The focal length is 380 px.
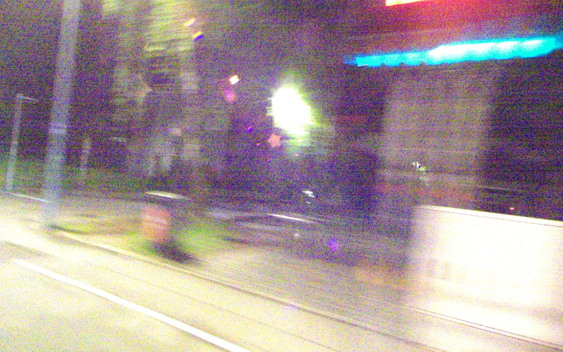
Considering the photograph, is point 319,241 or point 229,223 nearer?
point 319,241

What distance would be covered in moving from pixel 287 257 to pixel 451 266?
423 cm

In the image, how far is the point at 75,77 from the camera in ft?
78.9

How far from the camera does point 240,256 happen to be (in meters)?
7.26

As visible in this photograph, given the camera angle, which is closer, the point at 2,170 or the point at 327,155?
the point at 327,155

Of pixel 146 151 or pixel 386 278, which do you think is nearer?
pixel 386 278

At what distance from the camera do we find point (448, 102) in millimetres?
2607

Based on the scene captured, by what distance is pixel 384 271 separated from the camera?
7410 mm

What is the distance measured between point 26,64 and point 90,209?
14524mm

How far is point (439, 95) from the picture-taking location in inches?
100

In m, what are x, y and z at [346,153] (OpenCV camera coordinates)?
(3.25, -1.05, 18.90)

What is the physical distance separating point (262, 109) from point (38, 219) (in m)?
6.32

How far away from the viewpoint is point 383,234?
1442 cm

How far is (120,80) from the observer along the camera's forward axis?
34.8 feet

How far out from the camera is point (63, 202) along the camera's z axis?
15.4 m

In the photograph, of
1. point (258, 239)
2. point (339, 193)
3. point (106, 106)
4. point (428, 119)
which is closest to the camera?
point (428, 119)

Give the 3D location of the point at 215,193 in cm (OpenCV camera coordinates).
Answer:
(-545, 145, 3149)

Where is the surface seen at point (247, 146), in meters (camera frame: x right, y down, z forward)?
(-5.79, -4.74, 65.97)

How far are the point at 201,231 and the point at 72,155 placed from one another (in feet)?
67.1

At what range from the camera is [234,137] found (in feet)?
207

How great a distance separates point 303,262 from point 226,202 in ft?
68.2

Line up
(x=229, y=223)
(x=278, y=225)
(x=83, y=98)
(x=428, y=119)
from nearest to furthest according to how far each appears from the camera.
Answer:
(x=428, y=119) < (x=229, y=223) < (x=278, y=225) < (x=83, y=98)

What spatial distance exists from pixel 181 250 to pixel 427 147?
5.10 m
